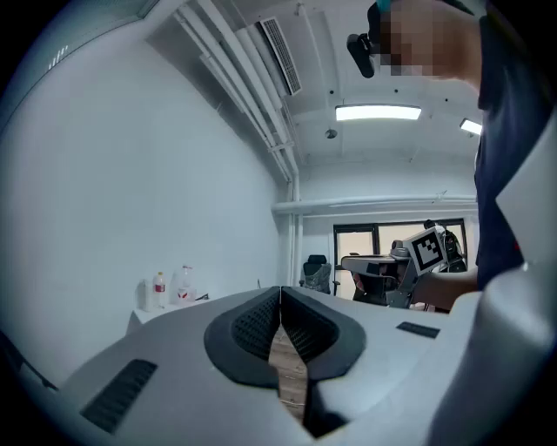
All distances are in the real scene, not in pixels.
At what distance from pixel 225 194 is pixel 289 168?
5.425 feet

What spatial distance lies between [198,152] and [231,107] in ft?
3.17

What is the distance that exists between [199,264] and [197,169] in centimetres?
83.2

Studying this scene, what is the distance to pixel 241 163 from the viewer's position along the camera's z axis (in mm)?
1631

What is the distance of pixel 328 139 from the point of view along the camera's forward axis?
226.9cm

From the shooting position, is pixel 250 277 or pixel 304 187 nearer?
pixel 250 277

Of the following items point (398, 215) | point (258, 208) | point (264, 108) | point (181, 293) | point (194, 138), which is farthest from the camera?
point (398, 215)

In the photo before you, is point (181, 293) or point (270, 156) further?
point (270, 156)

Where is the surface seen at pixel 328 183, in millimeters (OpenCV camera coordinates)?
(1006, -807, 2550)

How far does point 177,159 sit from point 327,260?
2.63 metres

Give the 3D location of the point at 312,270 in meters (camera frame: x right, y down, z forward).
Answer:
(0.615, 0.889, 2.311)

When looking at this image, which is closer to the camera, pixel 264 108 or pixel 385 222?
pixel 264 108

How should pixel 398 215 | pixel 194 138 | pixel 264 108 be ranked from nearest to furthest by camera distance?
pixel 194 138
pixel 264 108
pixel 398 215

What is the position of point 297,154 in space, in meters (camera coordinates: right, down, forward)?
(0.370, -1.432, 2.573)

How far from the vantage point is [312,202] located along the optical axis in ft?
7.30

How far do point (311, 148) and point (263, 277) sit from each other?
2.70m

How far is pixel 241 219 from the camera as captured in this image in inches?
63.64

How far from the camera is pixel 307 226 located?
263.3cm

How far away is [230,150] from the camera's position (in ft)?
4.62

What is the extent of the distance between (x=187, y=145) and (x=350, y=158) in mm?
2986

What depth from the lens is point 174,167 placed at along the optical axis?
31.48 inches

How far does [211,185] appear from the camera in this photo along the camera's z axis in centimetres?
116.7

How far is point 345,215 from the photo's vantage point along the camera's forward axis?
2.54 meters
